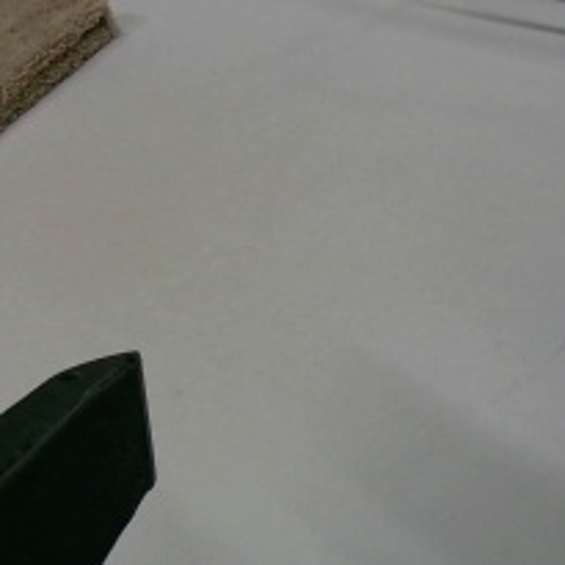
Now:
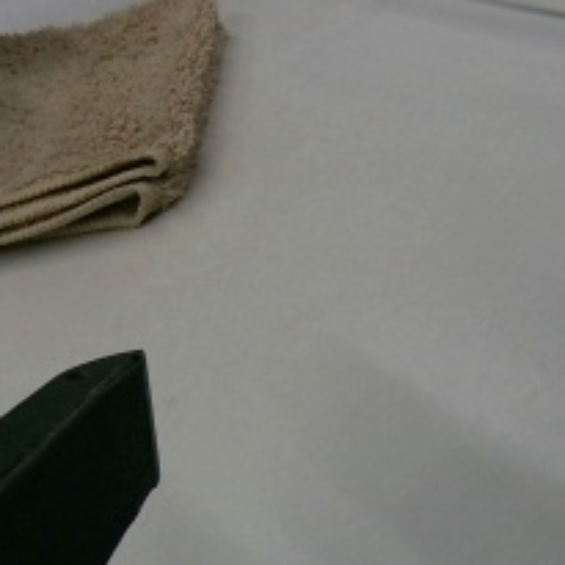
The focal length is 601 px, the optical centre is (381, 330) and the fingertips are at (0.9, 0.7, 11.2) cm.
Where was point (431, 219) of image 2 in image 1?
[425, 222]
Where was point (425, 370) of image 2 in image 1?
[418, 364]
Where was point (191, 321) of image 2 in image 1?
[193, 317]
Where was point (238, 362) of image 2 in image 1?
[239, 356]
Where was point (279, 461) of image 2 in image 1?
[280, 450]
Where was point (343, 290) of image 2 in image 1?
[340, 290]
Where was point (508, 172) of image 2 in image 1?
[498, 178]
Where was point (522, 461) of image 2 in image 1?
[506, 449]
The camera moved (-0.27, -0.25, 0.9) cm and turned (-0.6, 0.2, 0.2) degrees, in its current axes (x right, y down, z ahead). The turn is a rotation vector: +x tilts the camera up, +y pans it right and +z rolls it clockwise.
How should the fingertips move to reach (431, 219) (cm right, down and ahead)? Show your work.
Match in image 1: (425, 222)
Lens distortion: small
Corrected for the turn = (425, 222) rotated by (0.6, -0.2, -0.2) degrees = (423, 215)
Parallax in x = 423 - 431 = -8 px, too small to triangulate
Depth by eye: about 17.5 cm
Right of the camera = (x - centre x) * depth / focal length = (431 - 381) * 17.5 / 601 = 1.5 cm
Down from the camera = (y - centre y) * depth / focal length = (219 - 330) * 17.5 / 601 = -3.2 cm
Offset = (right, down, depth) - fingertips = (1.5, -3.2, 17.5) - (0.9, 0.7, 11.2) = (0.6, -3.9, 6.3) cm
Between the fingers? no
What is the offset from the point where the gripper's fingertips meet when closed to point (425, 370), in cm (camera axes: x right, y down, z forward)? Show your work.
Match in image 1: (418, 364)
Lens distortion: small
Corrected for the turn = (418, 364) rotated by (0.6, -0.2, -0.2) degrees = (416, 358)
Parallax in y = 358 - 370 = -12 px
Pixels from centre = 358 - 330 = 28 px
Depth = (focal length * move down - pixels from centre * move ahead) / parallax = (601 * (-0.25) - 28 * 0.9) / (-12) = (-150.25 - 25.2) / (-12) = -175.45 / (-12) = 14.6 cm
Right of the camera = (x - centre x) * depth / focal length = (425 - 381) * 14.6 / 601 = 1.1 cm
Down from the camera = (y - centre y) * depth / focal length = (370 - 330) * 14.6 / 601 = 1.0 cm
Offset = (right, down, depth) - fingertips = (1.1, 1.0, 14.6) - (0.9, 0.7, 11.2) = (0.2, 0.3, 3.4) cm
Between the fingers? no
